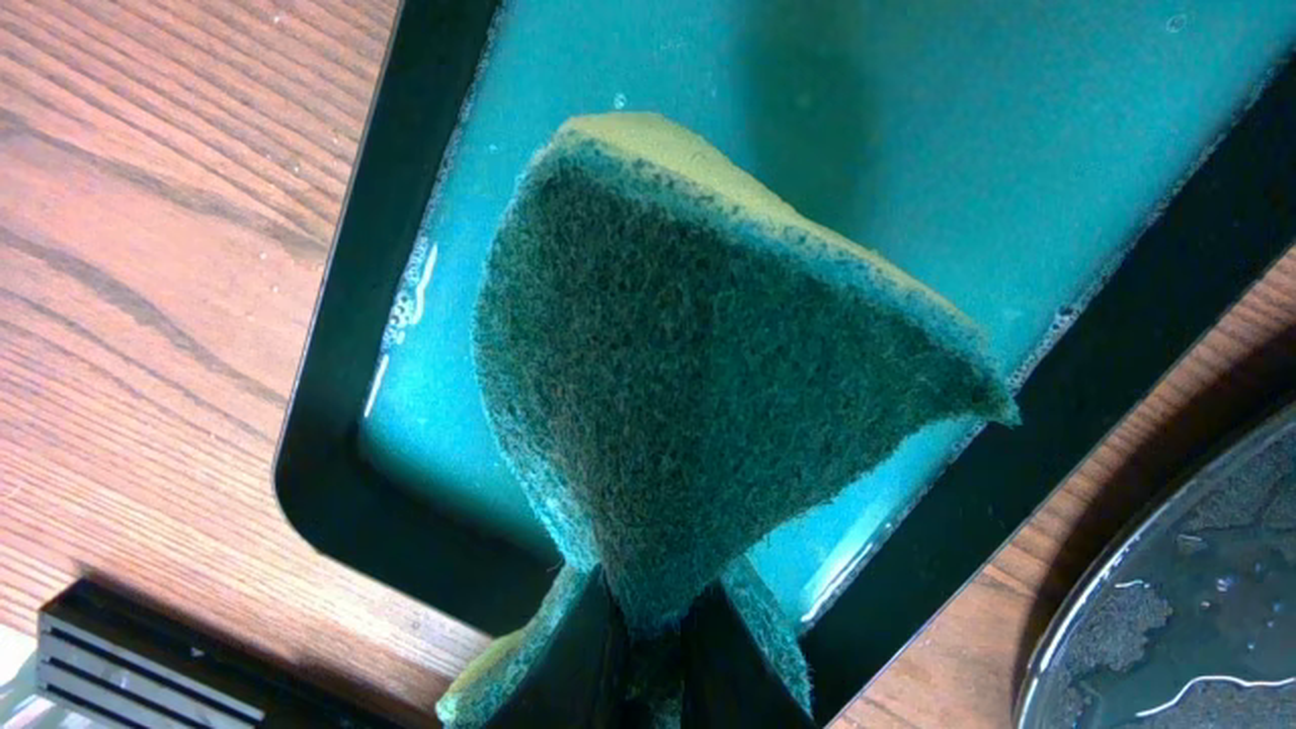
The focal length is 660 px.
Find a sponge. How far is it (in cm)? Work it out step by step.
Location: (717, 357)
Endpoints: (574, 120), (808, 507)
Size in pixels = sqrt((808 - 574)^2 + (507 - 120)^2) = 452 px
Real size ≈ 5.4 cm
Depth = focal length * real size / size in pixels = 660 * 5.4 / 452 = 7.9 cm
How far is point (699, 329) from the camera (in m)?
0.07
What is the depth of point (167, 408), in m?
0.25
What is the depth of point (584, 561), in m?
0.09
